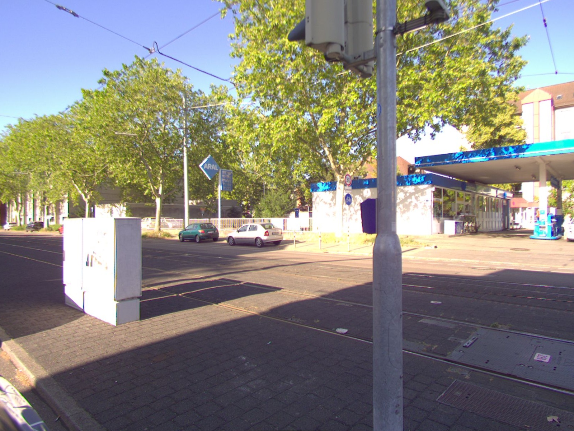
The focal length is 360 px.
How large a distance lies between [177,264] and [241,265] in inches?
84.5

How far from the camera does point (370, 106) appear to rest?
1.83 m

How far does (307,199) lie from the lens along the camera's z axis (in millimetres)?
59349

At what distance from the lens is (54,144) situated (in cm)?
3814

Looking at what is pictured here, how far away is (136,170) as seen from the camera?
34.4 metres

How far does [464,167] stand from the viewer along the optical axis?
2345cm

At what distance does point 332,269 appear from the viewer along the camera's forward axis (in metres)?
9.80

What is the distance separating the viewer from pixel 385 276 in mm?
8627

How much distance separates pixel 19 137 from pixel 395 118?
6051 cm

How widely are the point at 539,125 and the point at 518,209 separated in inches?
454

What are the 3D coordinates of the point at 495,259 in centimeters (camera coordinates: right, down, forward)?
(784, 162, 1338)

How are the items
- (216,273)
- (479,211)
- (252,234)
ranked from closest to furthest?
(216,273) < (252,234) < (479,211)

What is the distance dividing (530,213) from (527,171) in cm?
2724

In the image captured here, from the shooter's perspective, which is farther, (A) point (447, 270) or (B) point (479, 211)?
(B) point (479, 211)

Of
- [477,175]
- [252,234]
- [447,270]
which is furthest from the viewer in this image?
[477,175]

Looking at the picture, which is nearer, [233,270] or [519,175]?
[233,270]

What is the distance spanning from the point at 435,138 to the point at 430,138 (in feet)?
0.93

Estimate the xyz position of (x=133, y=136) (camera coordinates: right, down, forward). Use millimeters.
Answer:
(-12510, -6292, 29385)

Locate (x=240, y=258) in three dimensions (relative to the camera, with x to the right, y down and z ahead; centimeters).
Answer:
(-165, 152, 1298)

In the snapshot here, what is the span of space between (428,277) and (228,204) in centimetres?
5155

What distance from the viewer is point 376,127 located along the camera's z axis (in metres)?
1.89

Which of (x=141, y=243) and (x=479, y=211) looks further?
(x=479, y=211)

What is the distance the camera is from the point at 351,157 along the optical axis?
20.4 meters
